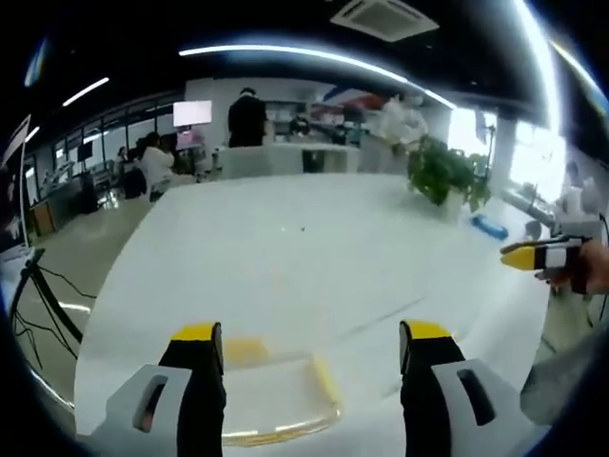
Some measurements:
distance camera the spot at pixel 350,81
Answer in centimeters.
Depth: 373.1 centimeters.
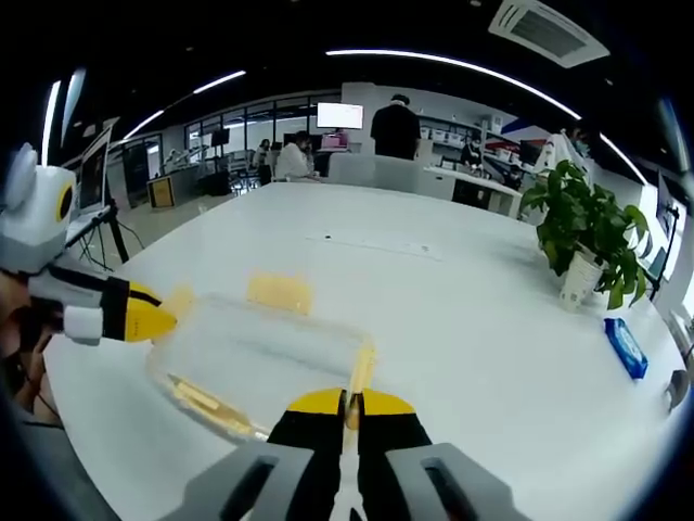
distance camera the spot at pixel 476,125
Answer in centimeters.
Depth: 325.6 centimeters.
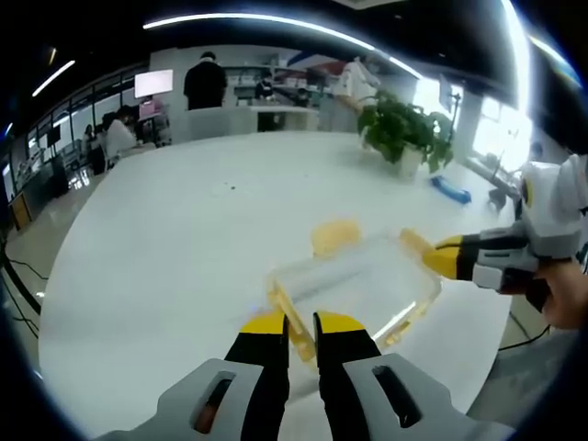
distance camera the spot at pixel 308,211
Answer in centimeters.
Depth: 39.2 centimeters.
